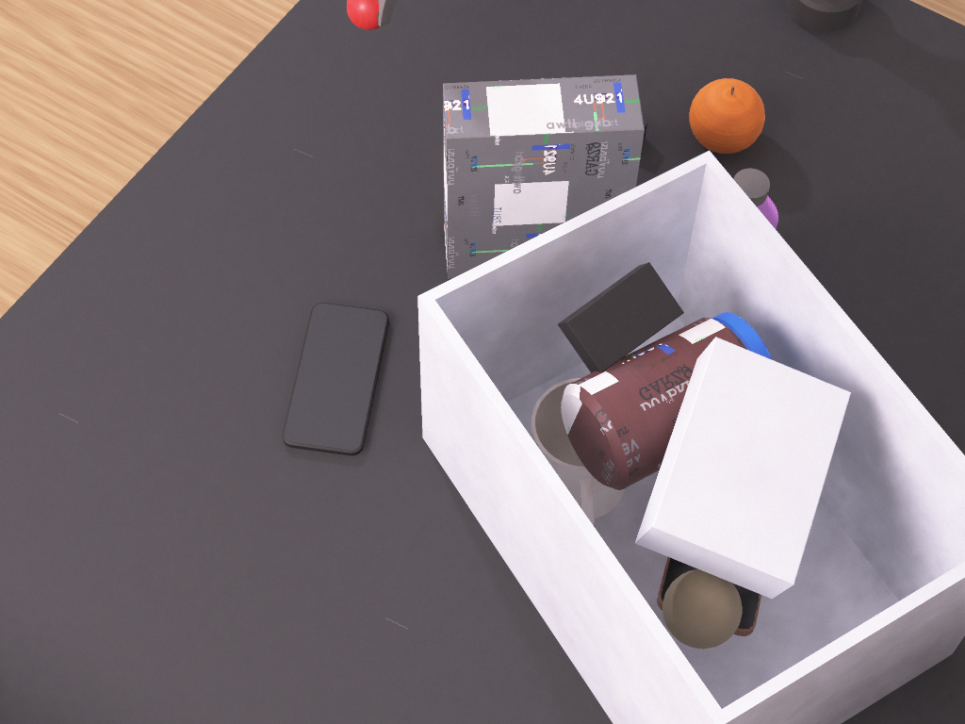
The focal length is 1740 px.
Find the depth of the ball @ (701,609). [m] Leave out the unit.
1.2
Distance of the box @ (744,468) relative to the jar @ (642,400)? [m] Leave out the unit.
0.1
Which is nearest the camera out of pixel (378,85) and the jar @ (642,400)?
jar @ (642,400)
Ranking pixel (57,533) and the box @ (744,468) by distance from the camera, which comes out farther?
pixel (57,533)
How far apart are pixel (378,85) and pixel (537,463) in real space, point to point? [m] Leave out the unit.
0.6
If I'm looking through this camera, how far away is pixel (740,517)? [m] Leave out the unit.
1.2
